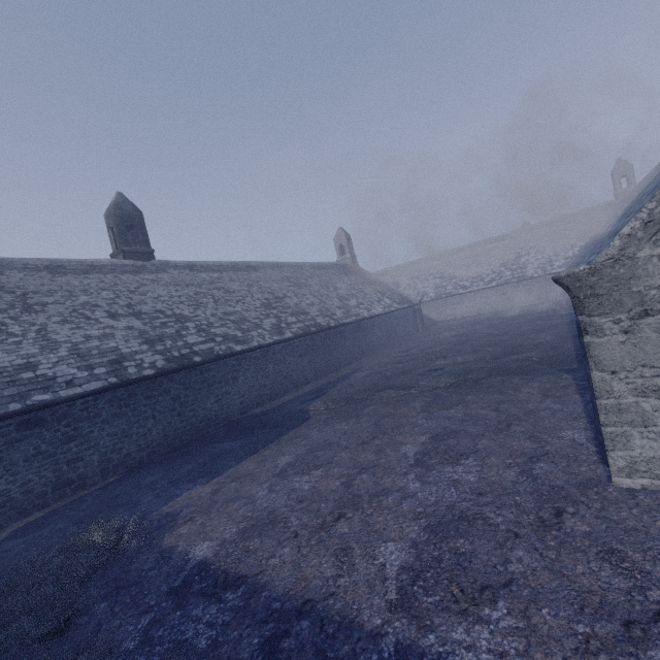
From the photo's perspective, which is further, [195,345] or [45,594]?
[195,345]

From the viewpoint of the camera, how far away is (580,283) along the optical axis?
4777 millimetres

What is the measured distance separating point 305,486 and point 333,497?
0.93 metres

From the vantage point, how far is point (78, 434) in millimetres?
10141

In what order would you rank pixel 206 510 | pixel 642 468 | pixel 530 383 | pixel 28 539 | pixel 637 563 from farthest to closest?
pixel 530 383
pixel 28 539
pixel 206 510
pixel 642 468
pixel 637 563

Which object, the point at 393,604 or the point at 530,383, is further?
the point at 530,383

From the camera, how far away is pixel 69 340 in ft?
38.7

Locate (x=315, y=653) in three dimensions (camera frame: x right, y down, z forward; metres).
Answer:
(-0.16, 3.42, 3.49)

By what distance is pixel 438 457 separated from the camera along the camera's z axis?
7.07 meters

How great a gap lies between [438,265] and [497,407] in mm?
39597

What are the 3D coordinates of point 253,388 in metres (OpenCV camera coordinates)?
(-3.67, 2.78, 15.77)

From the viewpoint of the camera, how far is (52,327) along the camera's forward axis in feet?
39.3

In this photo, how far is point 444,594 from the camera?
3.83 meters

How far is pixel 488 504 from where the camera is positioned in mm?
5203

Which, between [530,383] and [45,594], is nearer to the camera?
[45,594]

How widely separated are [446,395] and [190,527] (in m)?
8.32

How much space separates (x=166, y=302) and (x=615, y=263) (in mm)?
17018

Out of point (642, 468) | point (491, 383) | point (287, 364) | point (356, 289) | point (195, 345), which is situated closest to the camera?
point (642, 468)

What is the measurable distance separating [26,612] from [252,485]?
3.98m

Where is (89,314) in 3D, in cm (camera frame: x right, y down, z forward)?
(-982, -65, 1345)

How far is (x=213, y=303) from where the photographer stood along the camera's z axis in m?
18.3

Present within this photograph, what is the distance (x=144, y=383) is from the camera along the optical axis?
11930 millimetres

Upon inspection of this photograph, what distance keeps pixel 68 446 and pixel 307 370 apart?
11386 millimetres
